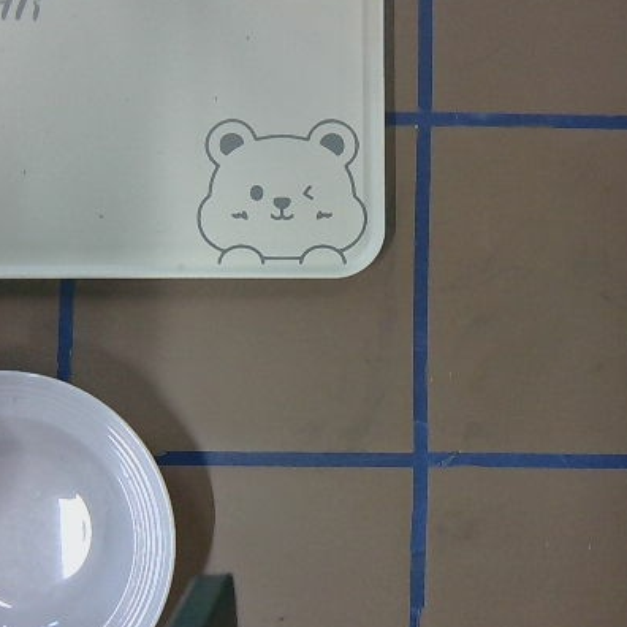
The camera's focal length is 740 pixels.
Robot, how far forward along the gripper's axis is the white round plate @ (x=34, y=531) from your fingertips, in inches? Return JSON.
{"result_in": 13}
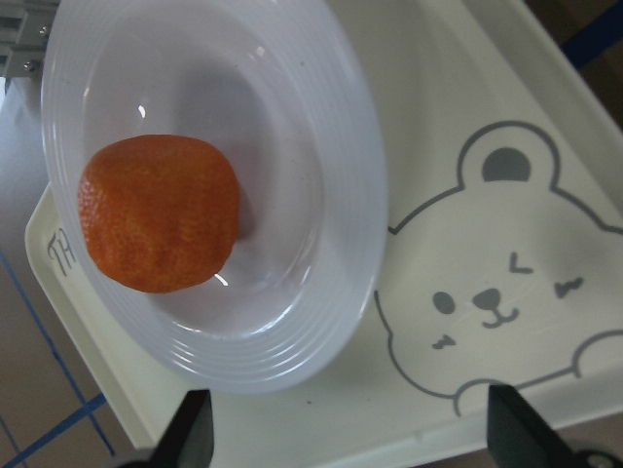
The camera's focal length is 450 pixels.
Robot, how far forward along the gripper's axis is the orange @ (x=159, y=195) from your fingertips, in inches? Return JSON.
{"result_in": 2}
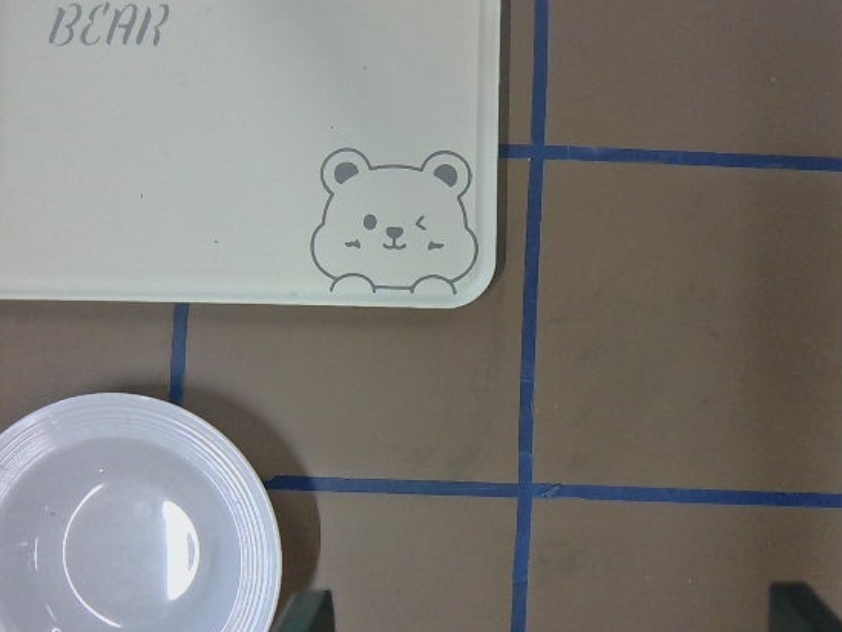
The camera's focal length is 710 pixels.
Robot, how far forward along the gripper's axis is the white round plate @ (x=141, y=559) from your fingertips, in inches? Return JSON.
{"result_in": 13}
